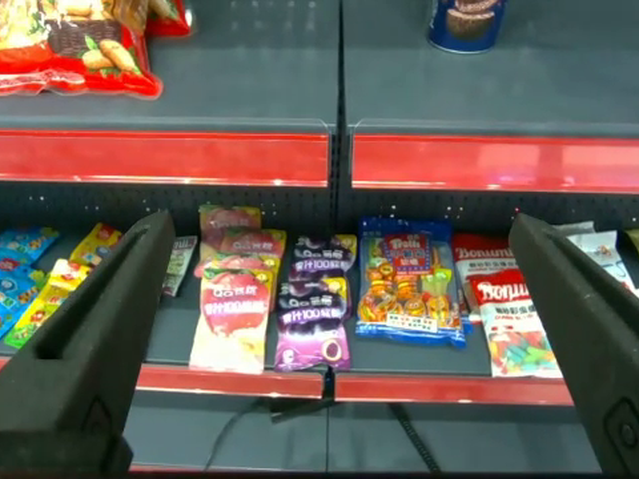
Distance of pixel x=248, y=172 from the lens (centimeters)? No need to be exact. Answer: About 34cm.
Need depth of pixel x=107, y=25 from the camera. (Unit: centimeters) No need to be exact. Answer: About 36cm.
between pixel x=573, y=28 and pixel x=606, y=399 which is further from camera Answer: Pixel x=573, y=28.
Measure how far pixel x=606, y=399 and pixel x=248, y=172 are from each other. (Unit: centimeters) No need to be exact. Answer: About 29cm.
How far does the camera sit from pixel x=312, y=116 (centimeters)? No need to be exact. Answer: About 35cm.
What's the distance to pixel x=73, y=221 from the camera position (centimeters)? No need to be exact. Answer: About 86cm.
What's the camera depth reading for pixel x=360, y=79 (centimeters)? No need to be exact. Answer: About 39cm.
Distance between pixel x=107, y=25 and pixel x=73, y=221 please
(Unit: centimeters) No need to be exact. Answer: About 60cm.
